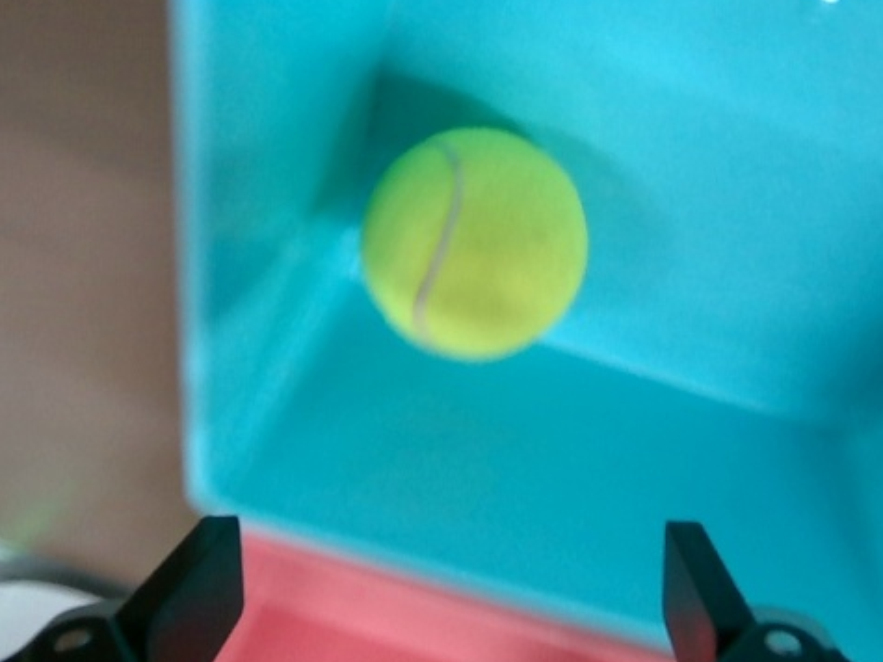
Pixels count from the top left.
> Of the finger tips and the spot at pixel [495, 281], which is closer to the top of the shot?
The spot at pixel [495, 281]
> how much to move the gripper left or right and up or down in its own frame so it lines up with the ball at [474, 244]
Right by 0.002 m / up by 0.062 m
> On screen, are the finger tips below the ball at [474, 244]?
Yes
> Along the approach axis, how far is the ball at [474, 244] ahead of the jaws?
About 0.068 m
